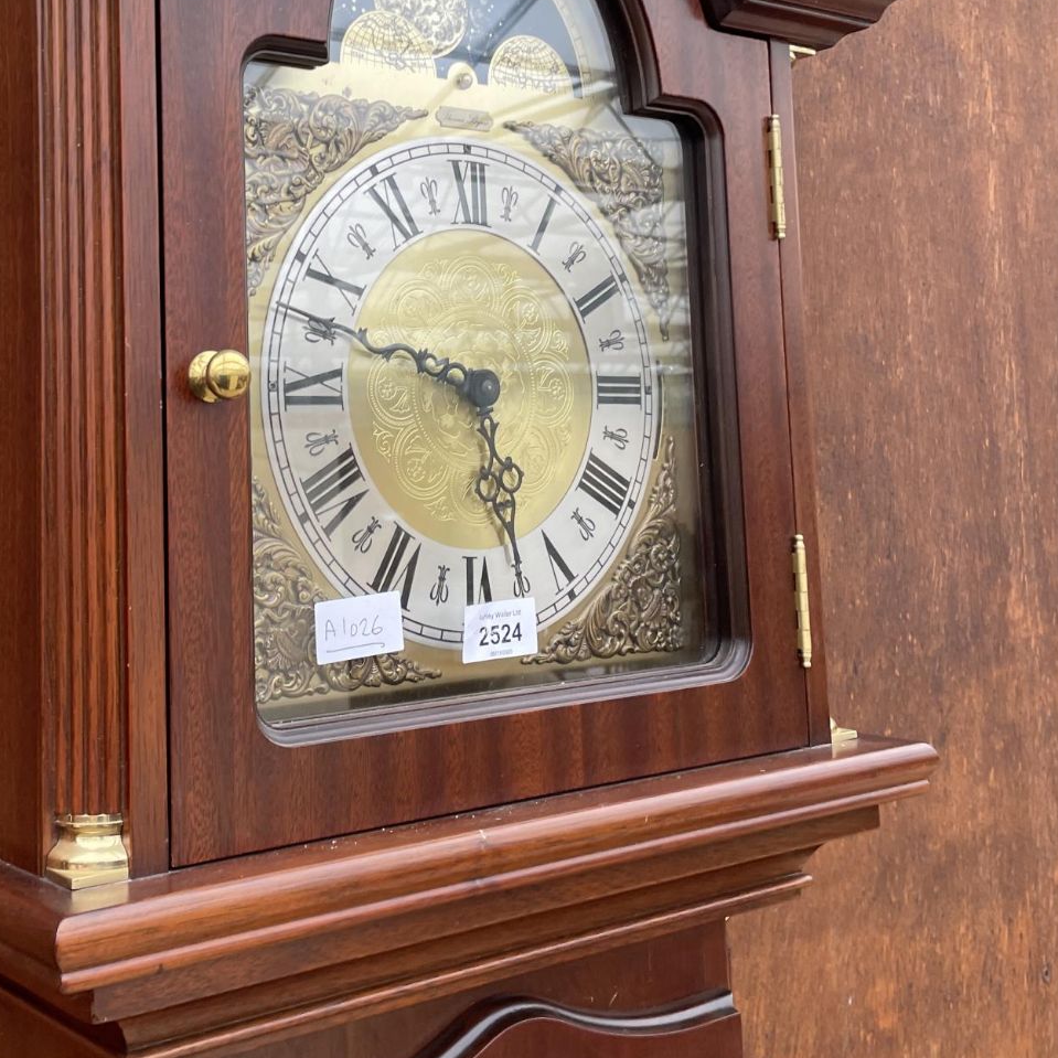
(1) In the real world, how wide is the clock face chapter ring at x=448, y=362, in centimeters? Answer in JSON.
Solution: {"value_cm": 22.9}
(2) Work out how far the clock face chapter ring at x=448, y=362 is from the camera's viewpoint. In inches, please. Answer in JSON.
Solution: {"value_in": 41.7}
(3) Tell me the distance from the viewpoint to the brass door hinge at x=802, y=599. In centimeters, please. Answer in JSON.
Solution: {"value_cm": 115.6}
